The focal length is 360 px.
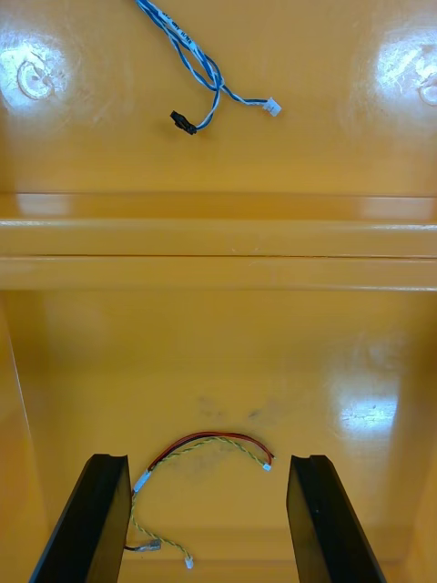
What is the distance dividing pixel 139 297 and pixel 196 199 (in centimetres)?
7.0

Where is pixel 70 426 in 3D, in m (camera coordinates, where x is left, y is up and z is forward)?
(0.100, -0.096, 0.254)

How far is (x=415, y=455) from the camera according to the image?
0.878 feet

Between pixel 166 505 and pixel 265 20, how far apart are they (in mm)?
324

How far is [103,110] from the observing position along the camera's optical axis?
18.5cm

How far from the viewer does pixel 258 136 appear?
190 millimetres

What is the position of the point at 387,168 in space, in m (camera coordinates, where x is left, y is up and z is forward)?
(-0.097, 0.068, 0.196)

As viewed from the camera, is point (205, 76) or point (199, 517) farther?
point (199, 517)

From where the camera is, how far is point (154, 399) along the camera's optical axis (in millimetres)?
246

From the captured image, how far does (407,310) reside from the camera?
0.226m

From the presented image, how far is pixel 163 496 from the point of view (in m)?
0.277

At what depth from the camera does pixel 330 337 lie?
0.232m

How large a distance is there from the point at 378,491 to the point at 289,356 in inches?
5.76

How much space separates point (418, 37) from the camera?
175mm

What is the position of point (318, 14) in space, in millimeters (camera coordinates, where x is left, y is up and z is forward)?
(-52, 133, 171)

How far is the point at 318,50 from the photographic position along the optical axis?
0.578 ft

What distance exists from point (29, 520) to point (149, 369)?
15.2 cm

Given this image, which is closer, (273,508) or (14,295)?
(14,295)

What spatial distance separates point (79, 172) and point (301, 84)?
0.412ft

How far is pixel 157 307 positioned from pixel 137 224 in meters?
0.089

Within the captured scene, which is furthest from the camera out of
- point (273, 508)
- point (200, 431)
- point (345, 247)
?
point (273, 508)

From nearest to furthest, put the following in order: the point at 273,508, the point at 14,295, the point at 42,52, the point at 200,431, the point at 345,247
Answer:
the point at 345,247, the point at 42,52, the point at 14,295, the point at 200,431, the point at 273,508

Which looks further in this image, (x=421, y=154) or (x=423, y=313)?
(x=423, y=313)
